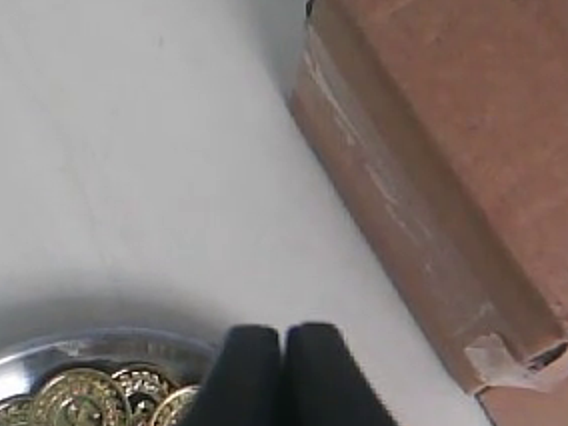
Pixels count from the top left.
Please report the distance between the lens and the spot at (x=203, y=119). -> 15.4 in
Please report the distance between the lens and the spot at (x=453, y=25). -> 11.7 in
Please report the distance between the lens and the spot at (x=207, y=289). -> 14.5 in
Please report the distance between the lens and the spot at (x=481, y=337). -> 12.6 in
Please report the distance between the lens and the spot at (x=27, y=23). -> 15.6 in
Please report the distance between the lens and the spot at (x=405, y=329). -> 14.7 in
